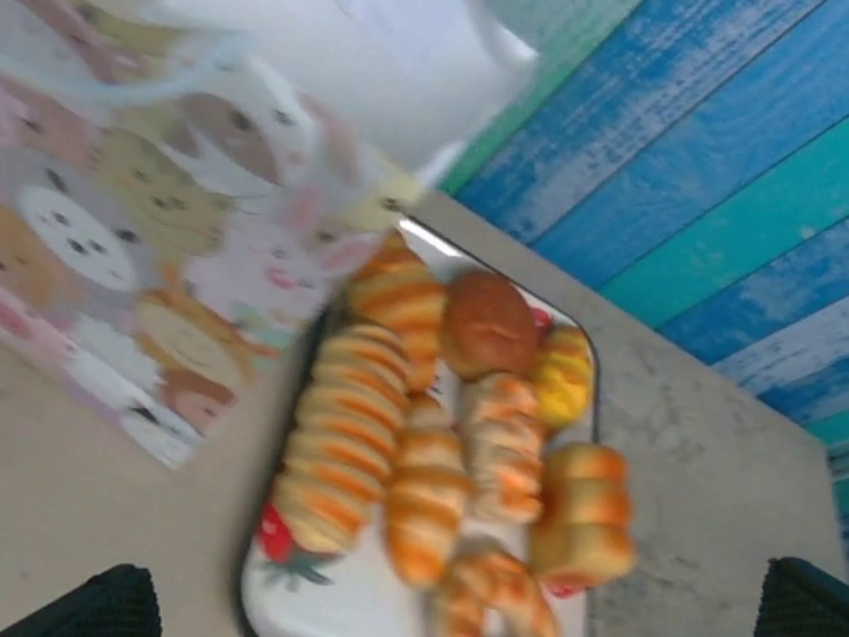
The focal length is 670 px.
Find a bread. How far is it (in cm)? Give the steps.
Pixel: (427, 490)
Edges: (405, 581), (447, 417)
Size in the image = sqrt((447 - 405)**2 + (581 - 417)**2) = 169 px
True size ~ 11.4 cm
Depth = focal length * true size / size in the image = 670 * 11.4 / 169 = 45.2 cm
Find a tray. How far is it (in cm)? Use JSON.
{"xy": [325, 619], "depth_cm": 39.2}
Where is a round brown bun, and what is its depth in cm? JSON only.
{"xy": [489, 328], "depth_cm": 50.9}
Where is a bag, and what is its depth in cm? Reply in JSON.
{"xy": [151, 169], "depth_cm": 21.4}
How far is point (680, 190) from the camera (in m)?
0.61
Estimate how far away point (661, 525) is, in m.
0.61
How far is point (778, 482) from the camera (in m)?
0.77
